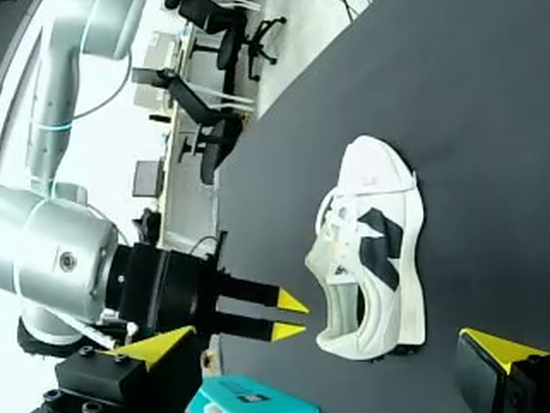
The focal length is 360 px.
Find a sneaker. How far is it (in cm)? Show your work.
Location: (360, 259)
Edges: (312, 249), (415, 247)
Size in the image = √((415 − 312)² + (249 − 247)²) = 103 px
Actual size ≈ 12.4 cm
Distance from the camera = focal length × actual size / size in the image = 360 × 12.4 / 103 = 43.3 cm
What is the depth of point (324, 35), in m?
2.343
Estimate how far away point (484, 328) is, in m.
0.343
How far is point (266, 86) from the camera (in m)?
3.120
